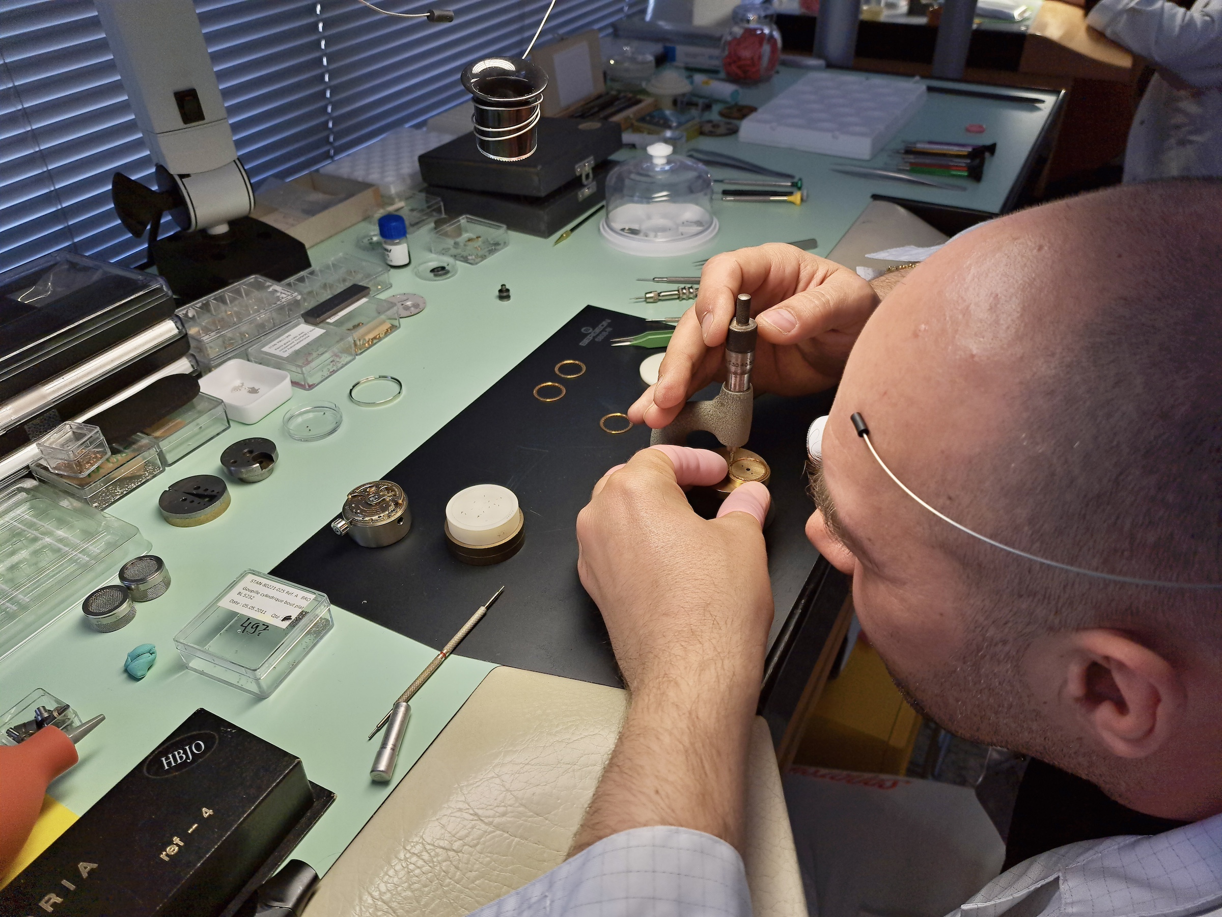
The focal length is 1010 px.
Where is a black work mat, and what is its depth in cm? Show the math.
Location: (545, 502)
Edge pixels: (276, 575), (829, 394)
Size in the image = √((829 - 276)² + (575 - 394)²) = 582 px
Actual size ≈ 31.1 cm
Distance from the camera = focal length · actual size / size in the image = 1010 · 31.1 / 582 = 54.0 cm
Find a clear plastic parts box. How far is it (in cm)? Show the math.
Location: (254, 632)
Edge pixels: (182, 661), (330, 603)
Size in the image = √((330 - 182)² + (661 - 603)²) = 159 px
Actual size ≈ 7.4 cm
Distance from the camera = focal length · actual size / size in the image = 1010 · 7.4 / 159 = 47.0 cm
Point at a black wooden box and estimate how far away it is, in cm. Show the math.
Location: (532, 171)
Edge pixels: (422, 176), (622, 142)
Size in the image = √((622 - 422)² + (176 - 142)²) = 203 px
Actual size ≈ 16.8 cm
Distance from the camera = focal length · actual size / size in the image = 1010 · 16.8 / 203 = 83.6 cm
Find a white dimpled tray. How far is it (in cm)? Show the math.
Location: (836, 114)
Edge pixels: (738, 131), (924, 99)
Size in the image = √((924 - 738)² + (131 - 99)²) = 189 px
Actual size ≈ 18.9 cm
Distance from the camera = focal length · actual size / size in the image = 1010 · 18.9 / 189 = 101.0 cm
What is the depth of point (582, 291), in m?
0.746
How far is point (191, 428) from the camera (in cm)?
59.8
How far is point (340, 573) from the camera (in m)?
0.513
